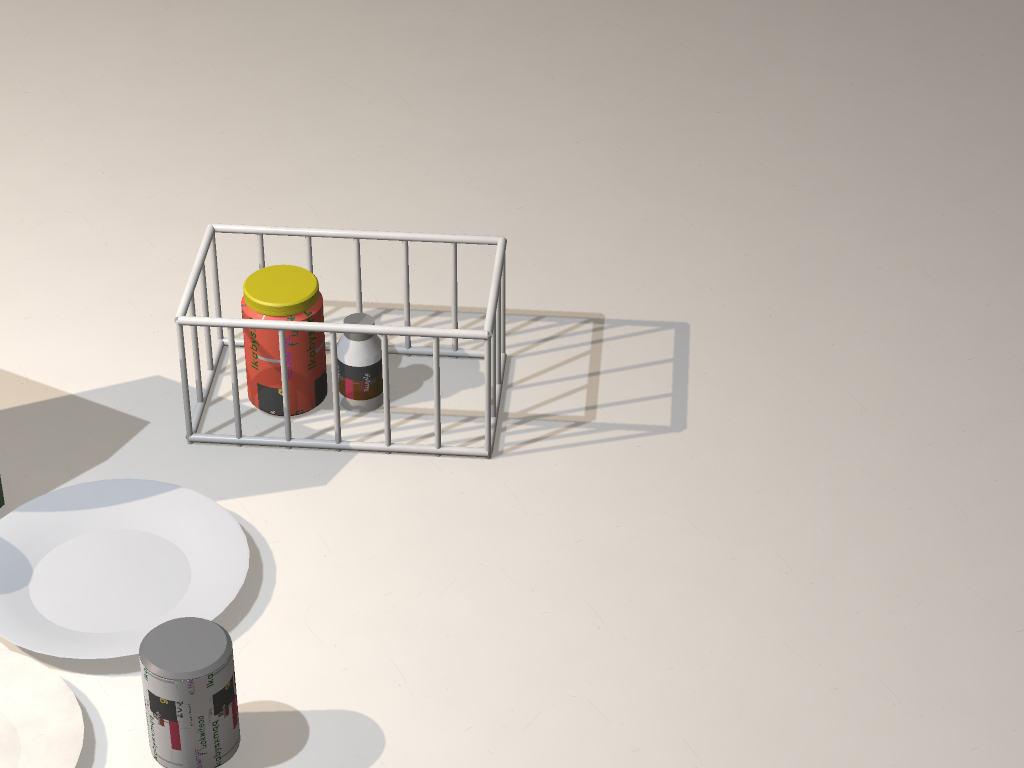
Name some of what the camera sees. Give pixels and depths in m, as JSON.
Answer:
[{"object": "jar", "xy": [302, 347], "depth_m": 2.271}, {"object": "bottle", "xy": [360, 368], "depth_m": 2.293}]

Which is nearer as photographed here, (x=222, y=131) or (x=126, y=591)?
(x=126, y=591)

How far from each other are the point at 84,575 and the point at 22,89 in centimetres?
93.9

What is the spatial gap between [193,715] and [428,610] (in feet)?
0.921

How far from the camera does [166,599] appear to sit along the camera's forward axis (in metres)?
2.088

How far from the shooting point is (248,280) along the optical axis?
227.3cm

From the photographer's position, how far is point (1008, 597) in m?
2.100

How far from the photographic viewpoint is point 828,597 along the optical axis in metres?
2.099

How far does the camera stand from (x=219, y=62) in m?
2.921

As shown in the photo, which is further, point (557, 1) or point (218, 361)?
point (557, 1)

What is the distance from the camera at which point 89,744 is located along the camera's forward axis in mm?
1945

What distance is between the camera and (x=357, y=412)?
7.624 ft

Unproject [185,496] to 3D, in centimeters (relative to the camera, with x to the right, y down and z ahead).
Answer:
(-30.1, 10.4, 218.3)

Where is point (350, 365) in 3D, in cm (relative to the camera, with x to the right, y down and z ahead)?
(-15.7, -1.8, 229.3)

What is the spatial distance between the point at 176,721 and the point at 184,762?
0.045 m

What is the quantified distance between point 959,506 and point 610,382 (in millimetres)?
376

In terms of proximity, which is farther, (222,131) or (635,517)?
(222,131)

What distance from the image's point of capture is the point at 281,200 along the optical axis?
8.702ft
